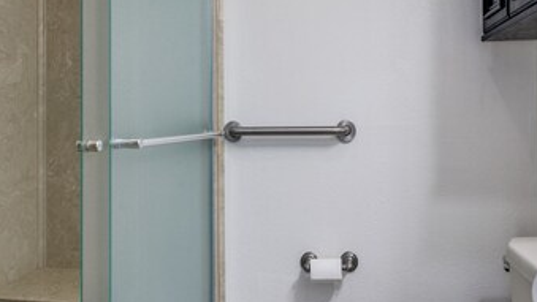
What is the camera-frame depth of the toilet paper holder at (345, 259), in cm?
166.1
